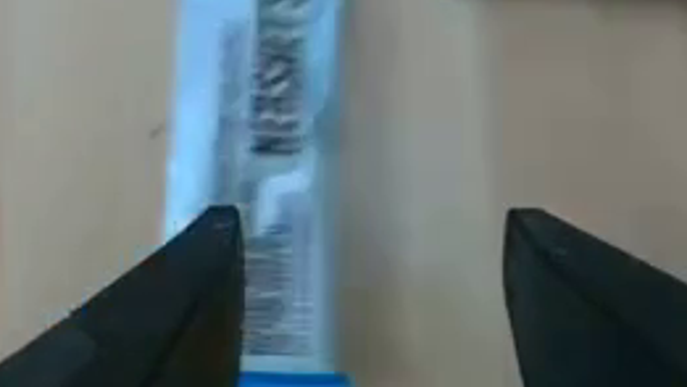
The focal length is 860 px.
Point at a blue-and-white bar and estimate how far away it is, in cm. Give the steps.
Pixel: (267, 180)
Opposite edges: (167, 179), (335, 181)
Apparent size = sqrt((335 - 167)^2 + (181 - 179)^2) = 168 px
True size ≈ 2.8 cm
Depth = focal length * true size / apparent size = 860 * 2.8 / 168 = 14.3 cm
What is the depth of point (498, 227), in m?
0.15
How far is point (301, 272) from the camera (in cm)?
13.9
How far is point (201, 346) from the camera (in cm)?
7.8
